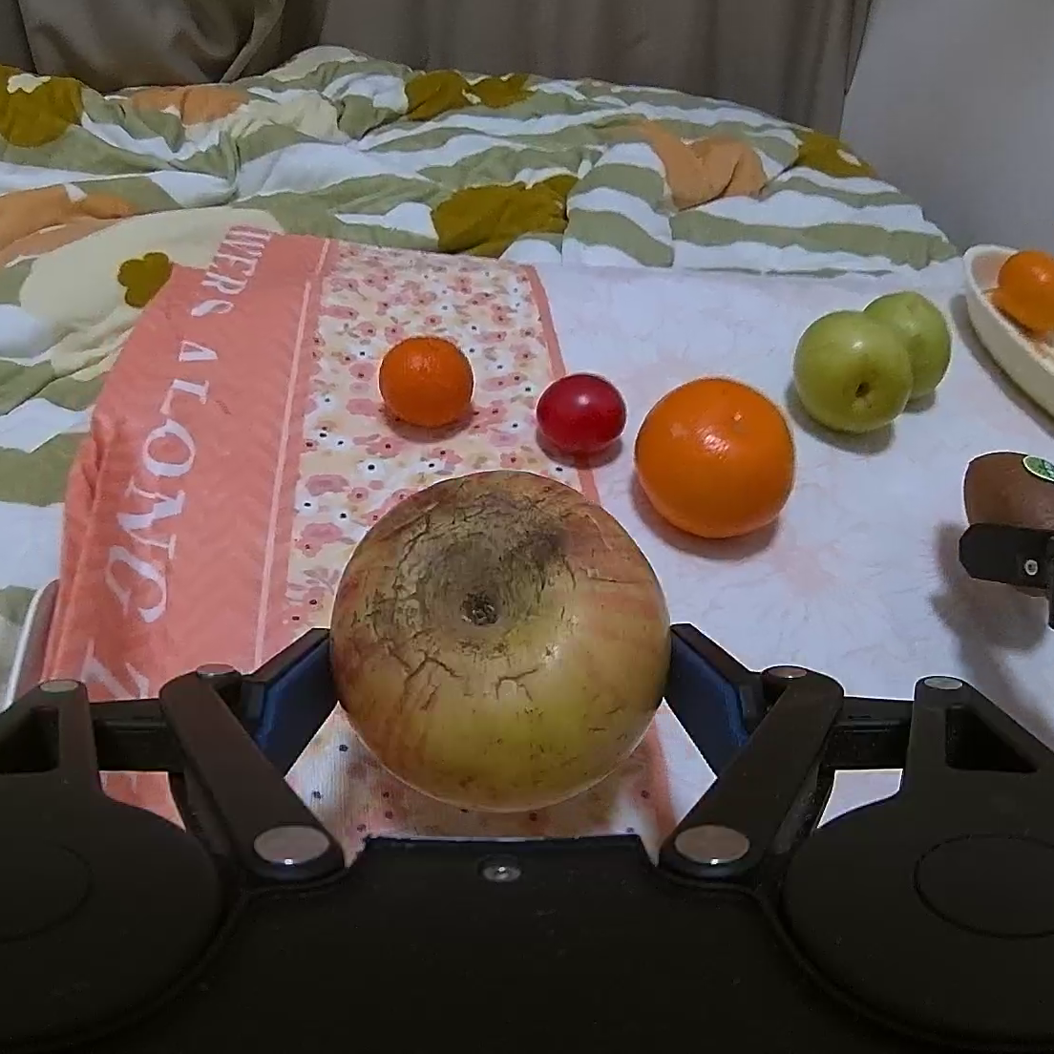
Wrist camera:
If the large orange at [711, 448] and the small orange fruit at [425, 375] traded places, would the large orange at [711, 448] then be on the left or right of the small orange fruit at [425, 375] in the photo?
=> Left
Sweeping a sheet leftward across the whole view, which ends up covered last: the large orange at [711, 448] or the small orange fruit at [425, 375]?
=> The small orange fruit
